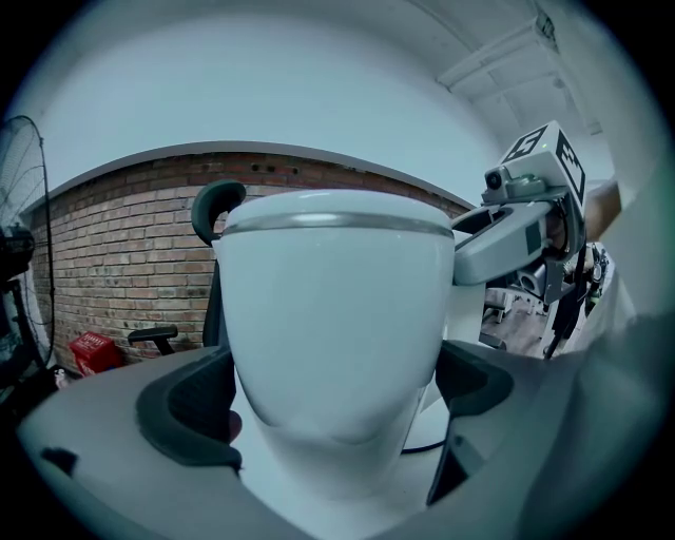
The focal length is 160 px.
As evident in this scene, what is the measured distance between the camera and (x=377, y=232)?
0.05 meters

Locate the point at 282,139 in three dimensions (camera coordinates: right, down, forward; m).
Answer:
(-0.245, -0.543, 0.534)

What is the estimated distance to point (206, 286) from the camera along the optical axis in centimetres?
60.8

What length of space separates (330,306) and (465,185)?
1.63 meters

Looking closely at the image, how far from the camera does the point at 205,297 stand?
61.0cm

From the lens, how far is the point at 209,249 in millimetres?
600

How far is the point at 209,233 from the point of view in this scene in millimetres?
270

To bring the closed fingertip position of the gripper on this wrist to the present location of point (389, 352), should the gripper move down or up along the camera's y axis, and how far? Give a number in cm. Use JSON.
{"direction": "up", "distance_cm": 1.9}

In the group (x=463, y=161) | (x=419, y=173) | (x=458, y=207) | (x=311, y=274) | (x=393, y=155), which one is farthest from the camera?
(x=458, y=207)

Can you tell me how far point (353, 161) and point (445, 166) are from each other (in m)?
0.78

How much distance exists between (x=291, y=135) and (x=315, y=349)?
2.627 ft

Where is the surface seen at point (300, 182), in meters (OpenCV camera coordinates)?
(-0.202, -0.431, 0.722)

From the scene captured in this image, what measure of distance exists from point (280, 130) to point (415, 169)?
0.76 metres

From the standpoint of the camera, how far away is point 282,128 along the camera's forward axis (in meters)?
0.52

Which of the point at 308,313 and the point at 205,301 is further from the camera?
the point at 205,301

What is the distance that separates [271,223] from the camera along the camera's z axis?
0.174 ft

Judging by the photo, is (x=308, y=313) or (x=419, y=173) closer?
(x=308, y=313)

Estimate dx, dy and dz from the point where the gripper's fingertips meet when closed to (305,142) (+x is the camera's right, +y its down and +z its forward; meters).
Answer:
(-0.161, -0.600, 0.462)

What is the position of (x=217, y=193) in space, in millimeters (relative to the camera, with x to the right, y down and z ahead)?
(-274, -170, 283)

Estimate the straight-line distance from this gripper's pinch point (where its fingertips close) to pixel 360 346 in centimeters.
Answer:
5.9

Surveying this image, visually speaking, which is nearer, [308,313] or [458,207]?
[308,313]

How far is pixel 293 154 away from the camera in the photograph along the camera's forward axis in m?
0.63

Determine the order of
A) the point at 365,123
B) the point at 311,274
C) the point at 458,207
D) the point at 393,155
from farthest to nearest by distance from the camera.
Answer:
the point at 458,207 → the point at 393,155 → the point at 365,123 → the point at 311,274

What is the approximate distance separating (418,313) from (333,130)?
868 millimetres

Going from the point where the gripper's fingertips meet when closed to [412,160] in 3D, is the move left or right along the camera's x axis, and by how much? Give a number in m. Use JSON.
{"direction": "right", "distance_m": 0.427}

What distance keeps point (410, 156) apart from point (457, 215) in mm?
830

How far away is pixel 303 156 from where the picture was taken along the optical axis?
0.65 metres
